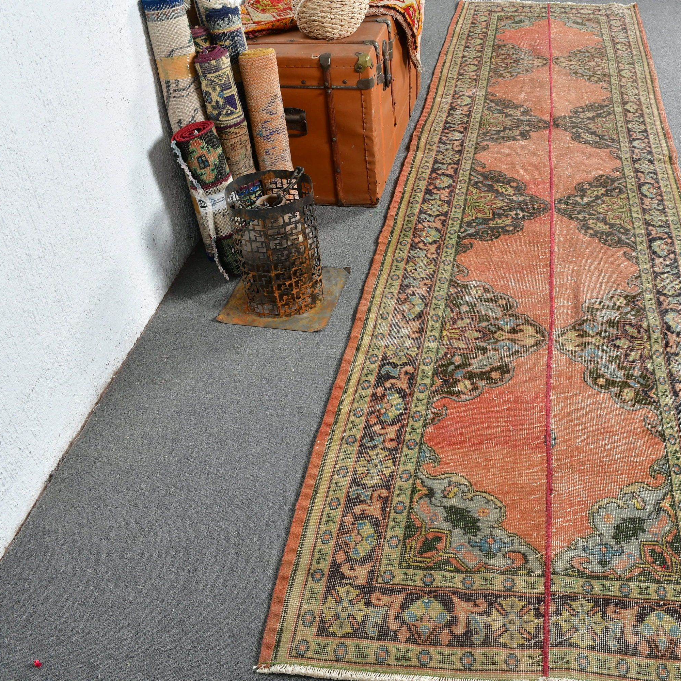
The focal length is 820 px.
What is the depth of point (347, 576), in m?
1.677
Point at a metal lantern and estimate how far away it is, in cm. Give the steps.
Pixel: (277, 241)
Opposite edges: (265, 171), (288, 316)
Apparent span = sqrt((288 - 265)^2 + (316 - 171)^2) = 147 px
True span ≈ 39.2 cm
Distance = focal length * true span / apparent span = 820 * 39.2 / 147 = 218.7 cm
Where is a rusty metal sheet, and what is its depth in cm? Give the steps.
Pixel: (288, 323)
Opposite edges: (217, 321), (339, 296)
Apparent span = sqrt((339 - 217)^2 + (321 - 296)^2) = 125 px
True span ≈ 34.2 cm
Distance = focal length * true span / apparent span = 820 * 34.2 / 125 = 224.4 cm
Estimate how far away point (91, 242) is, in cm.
194.1
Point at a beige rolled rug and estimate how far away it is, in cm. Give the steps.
Pixel: (266, 108)
Opposite edges: (254, 49), (276, 169)
Apparent span = sqrt((276 - 254)^2 + (169 - 49)^2) = 122 px
True span ≈ 34.3 cm
Distance = focal length * true span / apparent span = 820 * 34.3 / 122 = 230.5 cm
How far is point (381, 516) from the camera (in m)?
1.775
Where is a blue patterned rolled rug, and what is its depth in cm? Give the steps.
Pixel: (226, 108)
Opposite edges: (207, 47), (244, 174)
Apparent span = sqrt((244 - 207)^2 + (174 - 47)^2) = 132 px
True span ≈ 35.6 cm
Distance = focal length * true span / apparent span = 820 * 35.6 / 132 = 221.2 cm
